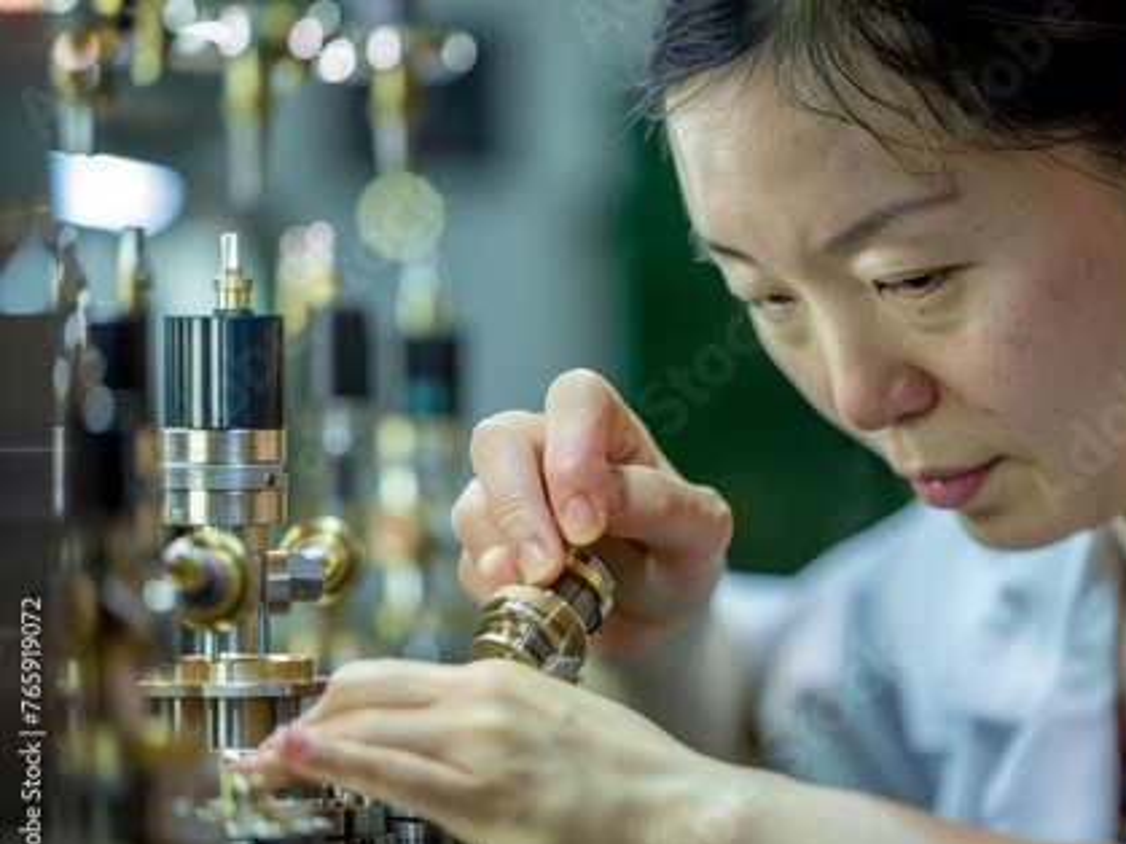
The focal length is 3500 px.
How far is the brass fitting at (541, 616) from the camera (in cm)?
72.6
